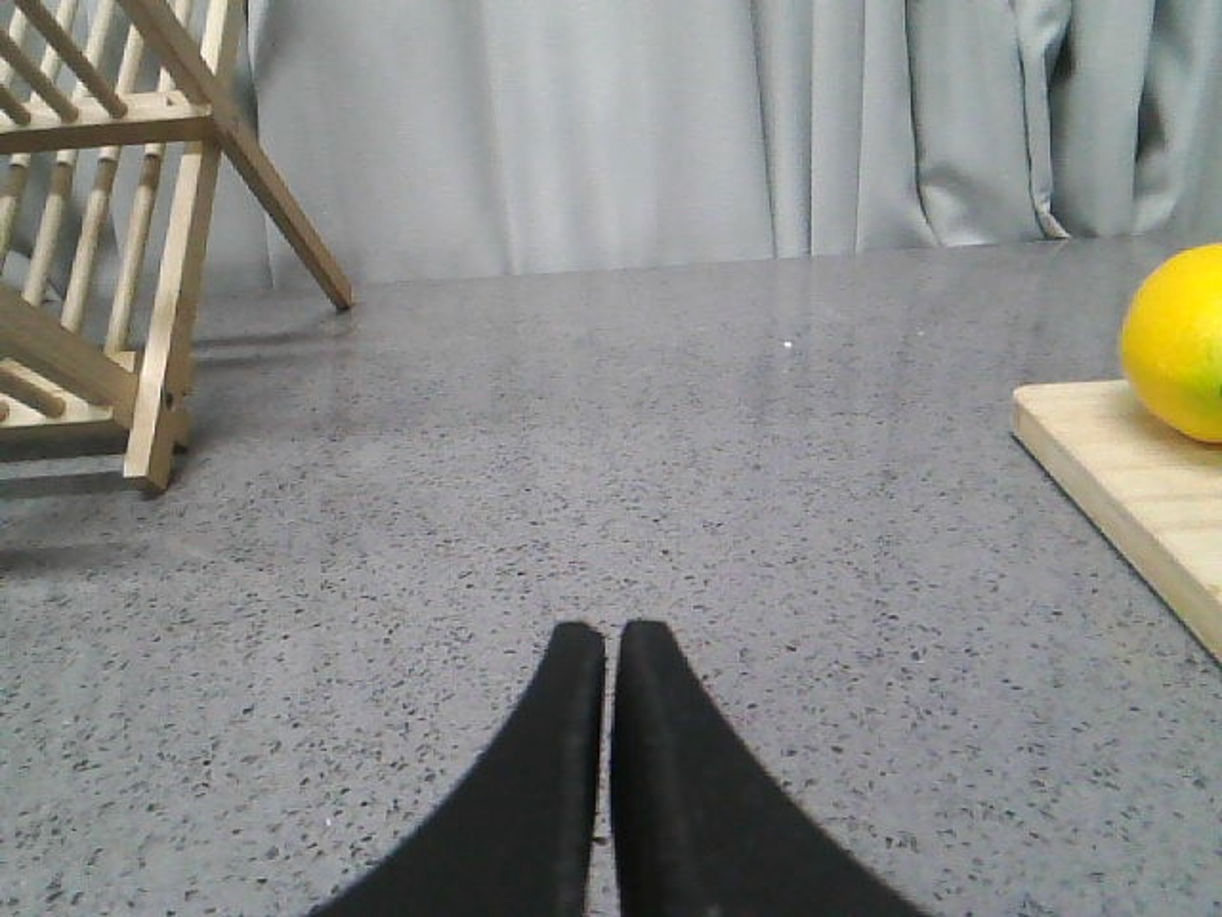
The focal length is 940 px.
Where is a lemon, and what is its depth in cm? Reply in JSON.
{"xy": [1182, 344], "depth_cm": 29.8}
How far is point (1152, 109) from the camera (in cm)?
65.0
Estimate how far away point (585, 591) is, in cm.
29.9
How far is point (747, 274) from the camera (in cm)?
65.2
